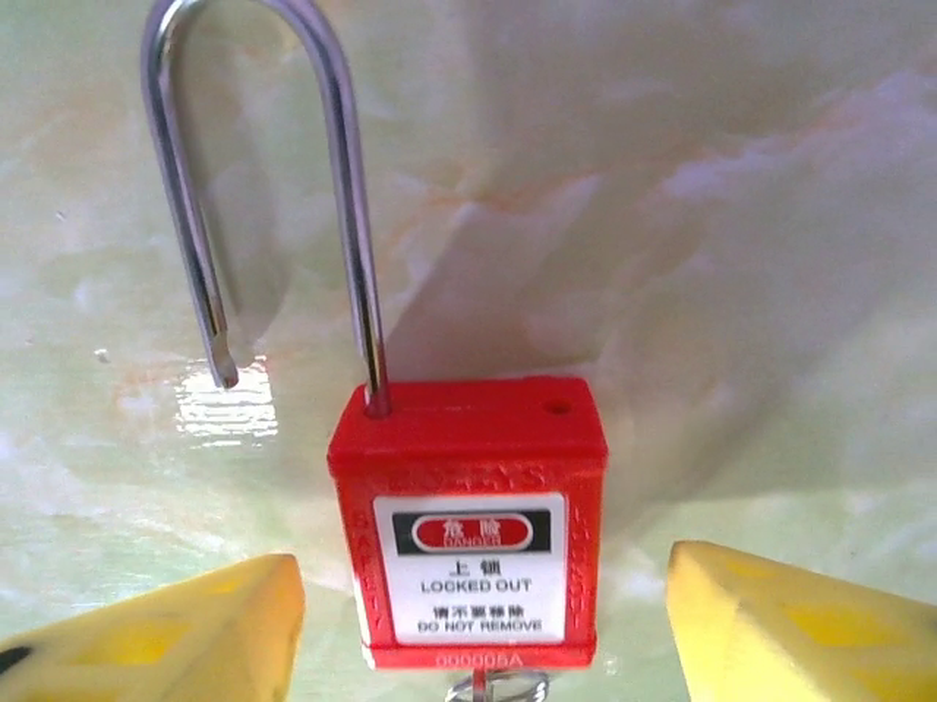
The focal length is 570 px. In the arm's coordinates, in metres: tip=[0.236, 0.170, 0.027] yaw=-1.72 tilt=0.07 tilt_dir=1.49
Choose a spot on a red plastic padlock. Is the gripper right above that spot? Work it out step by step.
Red plastic padlock: at (476, 549)
Going straight down, the gripper lands at: (483, 575)
Gap right in the picture ≈ -0.001 m
Gap up in the picture ≈ 0.011 m
Picture right, in the arm's axes = (cos(yaw), sin(yaw)) = (cos(-1.72), sin(-1.72)) = (-0.149, -0.989)
Picture up, in the arm's axes = (-sin(yaw), cos(yaw)) = (0.989, -0.149)
Move = gap right × picture right + gap up × picture up = -0.001 × (-0.149, -0.989) + 0.011 × (0.989, -0.149) = (0.011, -0.001) m
Target = tip + move = (0.236, 0.170) + (0.011, -0.001) = (0.247, 0.169) m
Length of the move = √(0.011² + (-0.001)²) = 0.011 m
Lined up (within 0.02 m)? 0.011 < 0.02, so yes
